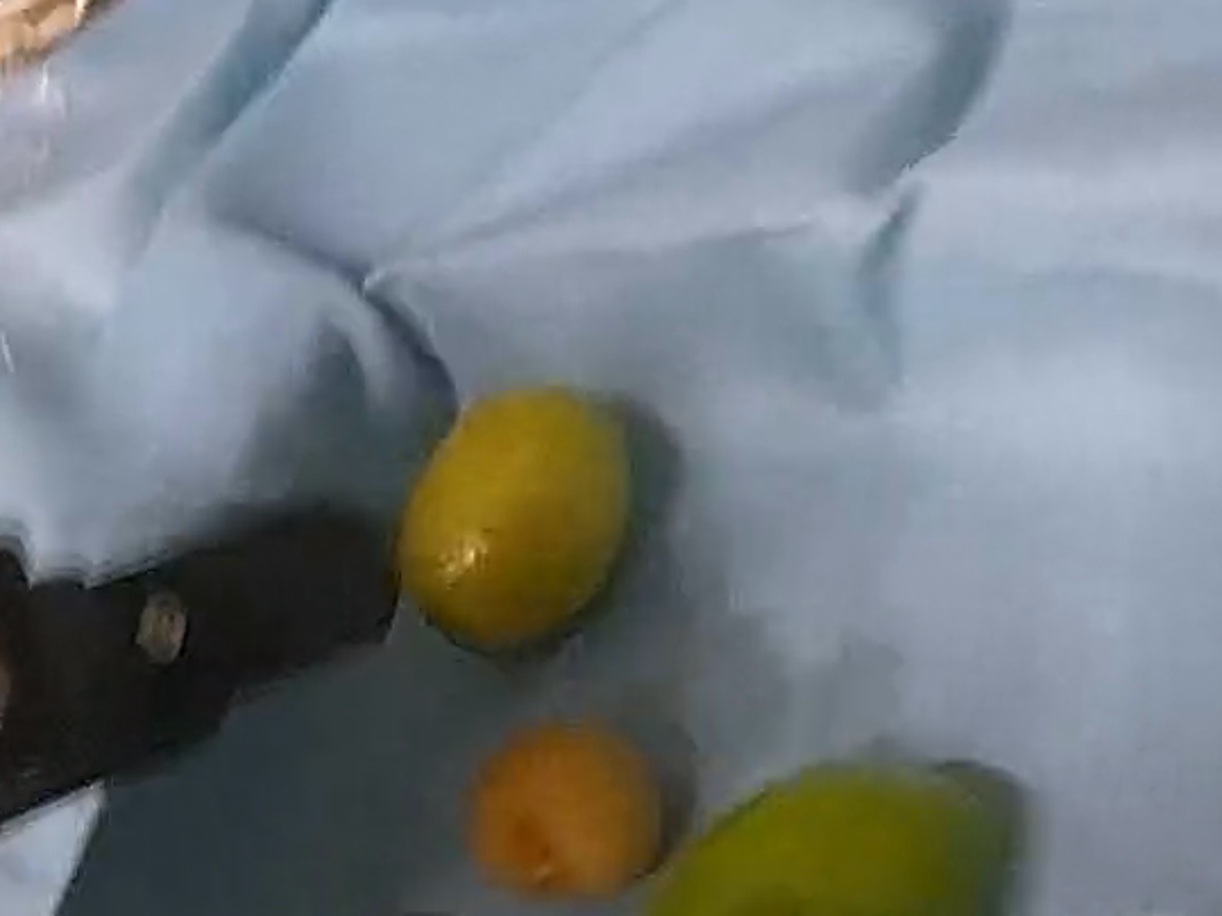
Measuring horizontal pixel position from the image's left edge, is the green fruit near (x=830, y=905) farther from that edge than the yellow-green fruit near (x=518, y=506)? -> yes
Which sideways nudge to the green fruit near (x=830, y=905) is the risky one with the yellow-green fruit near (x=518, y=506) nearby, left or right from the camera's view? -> left
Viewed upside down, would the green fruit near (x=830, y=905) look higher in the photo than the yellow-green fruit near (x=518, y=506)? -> yes
